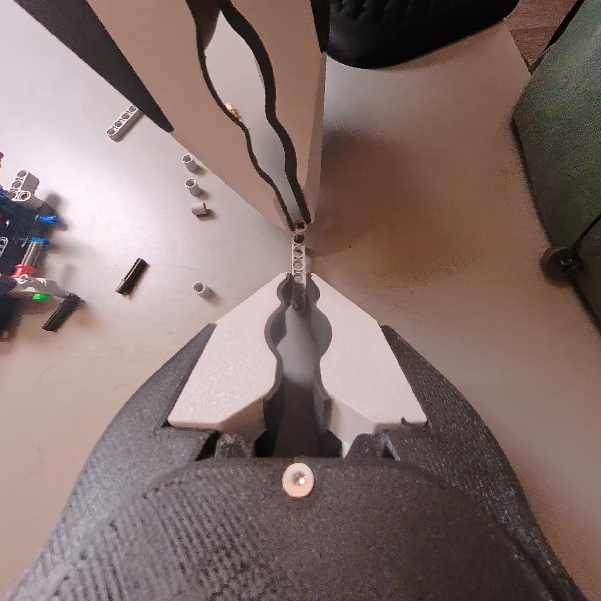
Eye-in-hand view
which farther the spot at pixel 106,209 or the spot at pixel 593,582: the spot at pixel 106,209
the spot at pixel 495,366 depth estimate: 0.14 m
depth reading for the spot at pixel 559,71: 0.15 m
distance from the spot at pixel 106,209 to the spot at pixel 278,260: 0.12 m
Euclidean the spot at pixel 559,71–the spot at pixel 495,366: 0.17 m
